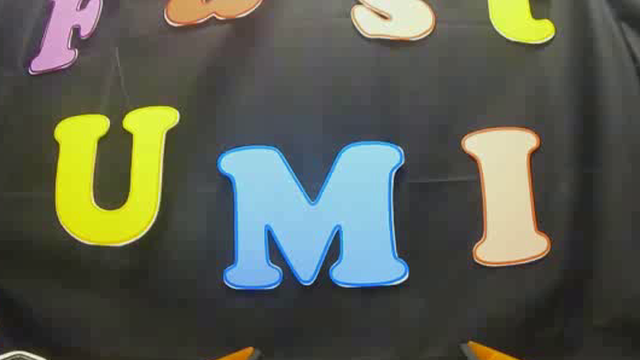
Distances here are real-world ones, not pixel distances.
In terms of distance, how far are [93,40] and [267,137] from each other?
1.879 feet

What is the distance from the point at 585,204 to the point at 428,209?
1.209 ft

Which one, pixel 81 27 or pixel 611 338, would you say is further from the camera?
pixel 81 27

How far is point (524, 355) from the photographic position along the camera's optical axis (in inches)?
25.88

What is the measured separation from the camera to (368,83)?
765 millimetres

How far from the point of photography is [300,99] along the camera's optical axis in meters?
0.762

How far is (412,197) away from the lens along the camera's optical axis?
2.371 feet

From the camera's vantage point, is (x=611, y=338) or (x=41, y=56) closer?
(x=611, y=338)

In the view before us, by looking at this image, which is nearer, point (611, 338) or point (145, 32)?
point (611, 338)

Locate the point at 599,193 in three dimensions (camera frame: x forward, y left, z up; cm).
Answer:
(68.9, -61.0, -3.0)

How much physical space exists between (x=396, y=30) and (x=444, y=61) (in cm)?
13.2

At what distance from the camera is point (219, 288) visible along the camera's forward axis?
709 mm

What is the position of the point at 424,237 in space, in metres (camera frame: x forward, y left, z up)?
(0.710, -0.198, -0.124)

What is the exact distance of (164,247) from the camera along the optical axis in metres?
0.722

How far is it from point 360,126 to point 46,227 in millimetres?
751

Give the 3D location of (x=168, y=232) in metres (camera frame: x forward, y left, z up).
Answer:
(0.726, 0.304, -0.116)

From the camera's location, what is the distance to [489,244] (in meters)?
0.699

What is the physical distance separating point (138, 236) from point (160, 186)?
123 millimetres

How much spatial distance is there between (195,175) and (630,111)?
100.9cm

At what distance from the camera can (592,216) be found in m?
0.689

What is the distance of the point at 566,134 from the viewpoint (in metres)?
0.731
